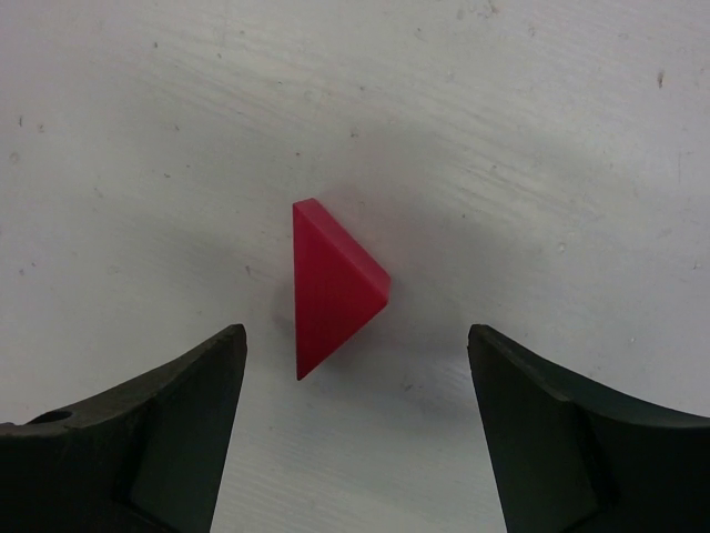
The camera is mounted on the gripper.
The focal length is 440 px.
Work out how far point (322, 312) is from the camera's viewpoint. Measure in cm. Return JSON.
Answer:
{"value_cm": 13.6}
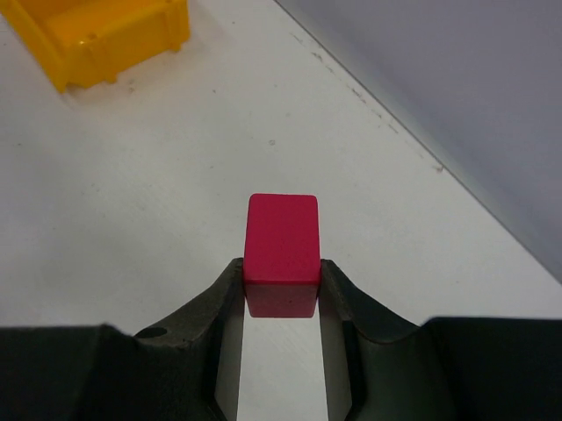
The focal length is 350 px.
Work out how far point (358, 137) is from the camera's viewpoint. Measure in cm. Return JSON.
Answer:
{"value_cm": 45.5}
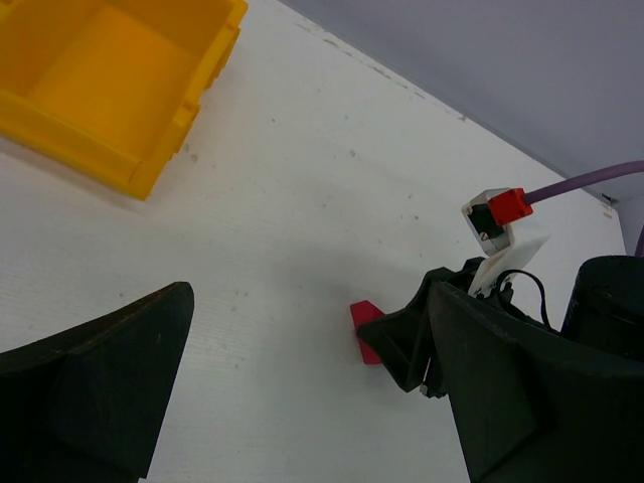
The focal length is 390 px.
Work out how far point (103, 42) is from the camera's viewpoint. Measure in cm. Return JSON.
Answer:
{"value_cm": 33.0}
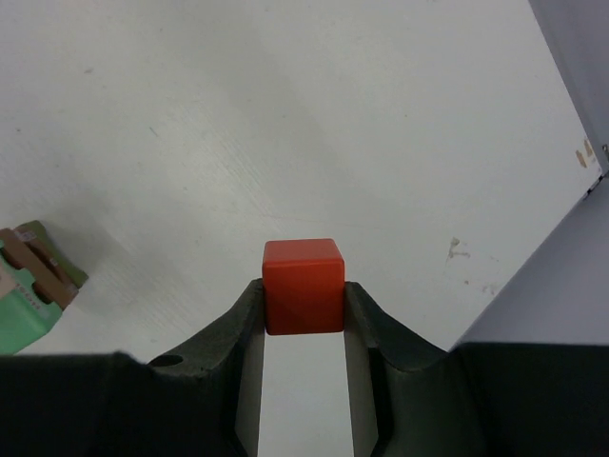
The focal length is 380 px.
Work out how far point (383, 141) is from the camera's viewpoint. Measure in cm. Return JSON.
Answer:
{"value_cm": 38.0}
